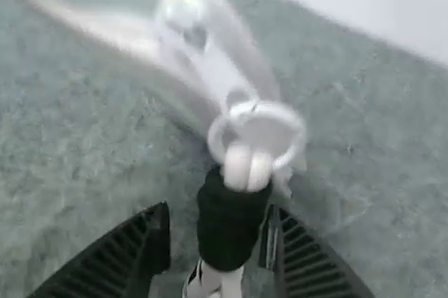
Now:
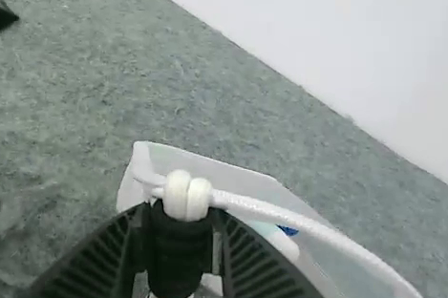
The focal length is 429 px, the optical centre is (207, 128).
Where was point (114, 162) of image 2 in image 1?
hidden
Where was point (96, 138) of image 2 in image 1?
hidden
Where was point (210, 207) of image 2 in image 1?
moved
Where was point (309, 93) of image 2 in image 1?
out of view
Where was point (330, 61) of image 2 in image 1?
out of view
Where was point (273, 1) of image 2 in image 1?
out of view
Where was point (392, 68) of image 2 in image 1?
out of view
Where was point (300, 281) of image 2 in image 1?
on the gripper
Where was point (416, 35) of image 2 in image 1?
out of view
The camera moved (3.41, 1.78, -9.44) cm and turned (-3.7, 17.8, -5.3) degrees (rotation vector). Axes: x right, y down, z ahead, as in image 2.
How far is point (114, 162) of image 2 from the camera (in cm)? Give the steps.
Same point in image 1: hidden, so can't triangulate
Estimated depth: about 36.1 cm
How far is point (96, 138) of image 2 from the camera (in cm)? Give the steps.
Same point in image 1: hidden, so can't triangulate
Estimated depth: about 37.3 cm
